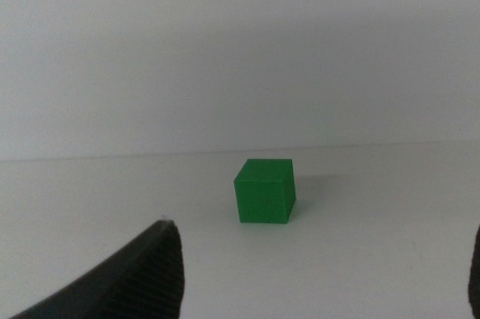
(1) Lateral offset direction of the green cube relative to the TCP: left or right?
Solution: Left
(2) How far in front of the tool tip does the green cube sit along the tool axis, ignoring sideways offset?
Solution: Around 328 millimeters
